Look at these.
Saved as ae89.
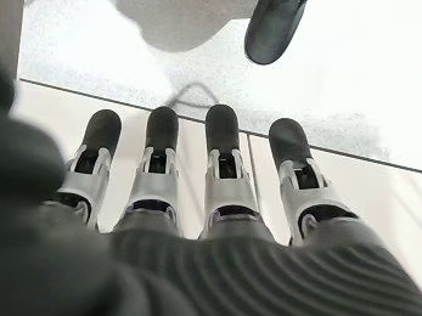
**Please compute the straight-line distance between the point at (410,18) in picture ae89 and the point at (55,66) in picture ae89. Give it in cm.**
52.4

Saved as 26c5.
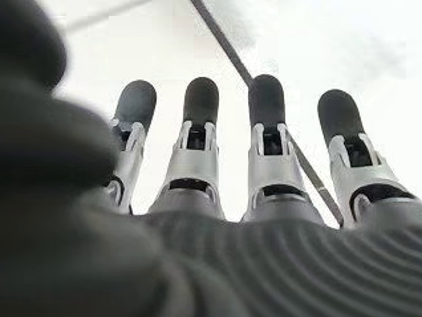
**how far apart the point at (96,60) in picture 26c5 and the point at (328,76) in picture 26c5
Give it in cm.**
35.3

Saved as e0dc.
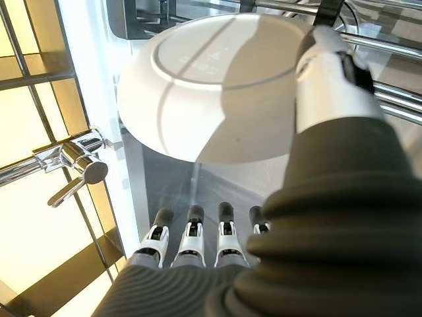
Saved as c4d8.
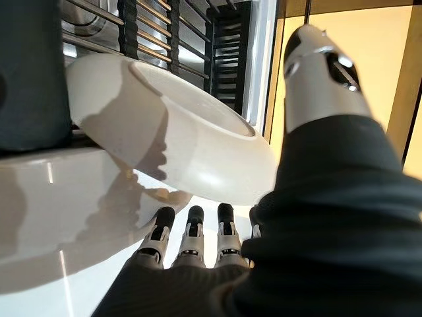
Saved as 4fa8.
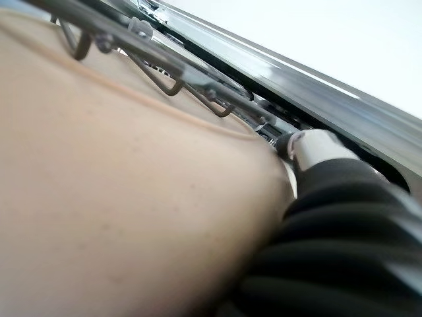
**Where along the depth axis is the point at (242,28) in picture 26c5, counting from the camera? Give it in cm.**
54.4

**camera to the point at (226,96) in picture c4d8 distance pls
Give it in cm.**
37.6

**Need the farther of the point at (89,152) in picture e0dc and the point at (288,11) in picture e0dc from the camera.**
point at (89,152) in picture e0dc

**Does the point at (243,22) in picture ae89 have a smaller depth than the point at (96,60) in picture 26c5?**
No

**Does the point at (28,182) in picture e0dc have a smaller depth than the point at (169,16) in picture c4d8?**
No

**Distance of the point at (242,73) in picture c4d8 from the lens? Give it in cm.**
35.8

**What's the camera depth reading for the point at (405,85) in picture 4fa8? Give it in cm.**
11.2

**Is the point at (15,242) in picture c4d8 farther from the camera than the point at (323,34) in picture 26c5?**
No

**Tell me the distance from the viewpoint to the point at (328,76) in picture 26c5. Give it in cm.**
54.6

